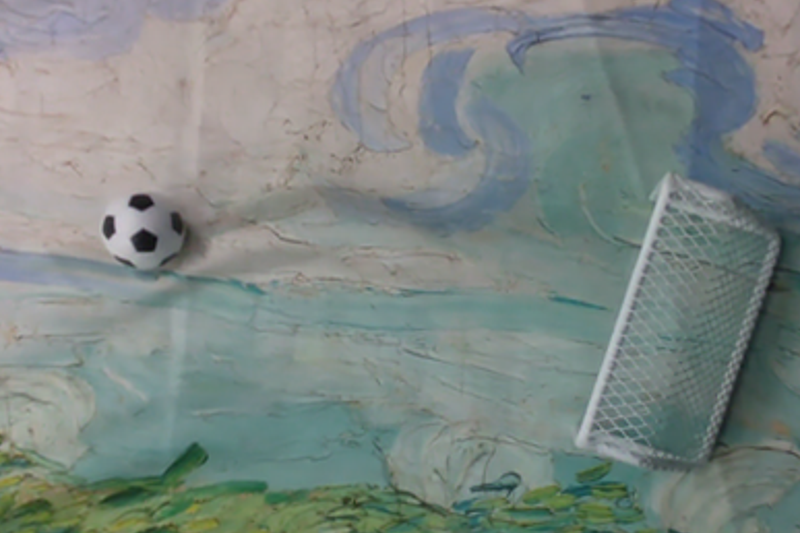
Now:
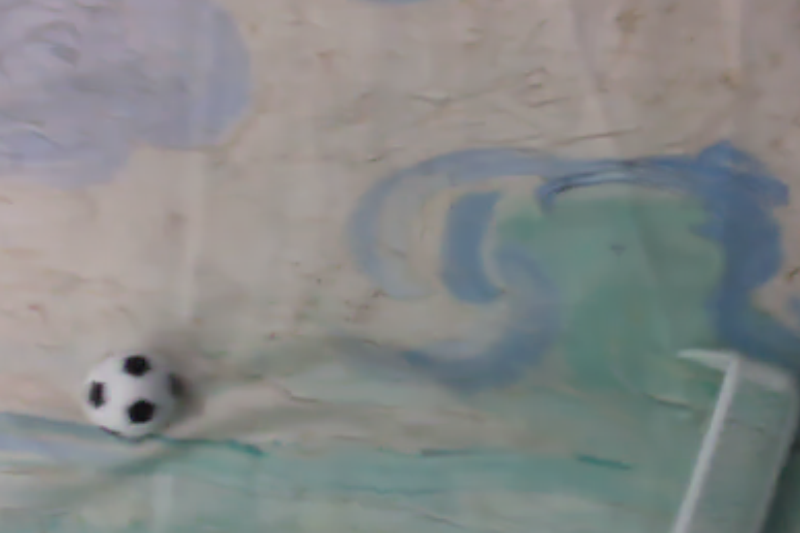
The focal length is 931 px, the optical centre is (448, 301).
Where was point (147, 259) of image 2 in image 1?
[161, 120]
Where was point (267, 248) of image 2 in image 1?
[263, 108]
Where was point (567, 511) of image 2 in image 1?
[539, 349]
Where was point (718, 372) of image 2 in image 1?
[690, 216]
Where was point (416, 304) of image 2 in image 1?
[396, 156]
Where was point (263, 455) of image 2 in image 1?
[263, 293]
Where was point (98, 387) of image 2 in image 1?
[110, 220]
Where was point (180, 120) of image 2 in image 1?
out of view
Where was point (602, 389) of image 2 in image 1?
[574, 233]
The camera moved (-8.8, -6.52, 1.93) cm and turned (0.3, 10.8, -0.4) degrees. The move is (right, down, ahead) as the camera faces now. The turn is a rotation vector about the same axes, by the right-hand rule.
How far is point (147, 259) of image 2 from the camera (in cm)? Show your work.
In image 1: (161, 120)
Lens distortion: small
With the camera's turn undone = (161, 120) rotated by (-0.3, -10.8, 0.4) degrees = (-44, 108)
Disparity in x = -44 − 147 = -191 px
Pixels from centre = -44 − 448 = -492 px
Depth = (focal length × move right − pixels from centre × move ahead) ÷ disparity = (931 × (-8.8) − (-492) × 1.93) ÷ (-191) = (-8192.8 − (-949.56)) ÷ (-191) = -7243.24 ÷ (-191) = 37.9 cm
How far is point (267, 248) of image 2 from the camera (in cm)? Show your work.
In image 1: (263, 108)
Lens distortion: small
With the camera's turn undone = (263, 108) rotated by (-0.3, -10.8, 0.4) degrees = (73, 100)
Disparity in x = 73 − 267 = -194 px
Pixels from centre = 73 − 448 = -375 px
Depth = (focal length × move right − pixels from centre × move ahead) ÷ disparity = (931 × (-8.8) − (-375) × 1.93) ÷ (-194) = (-8192.8 − (-723.75)) ÷ (-194) = -7469.05 ÷ (-194) = 38.5 cm
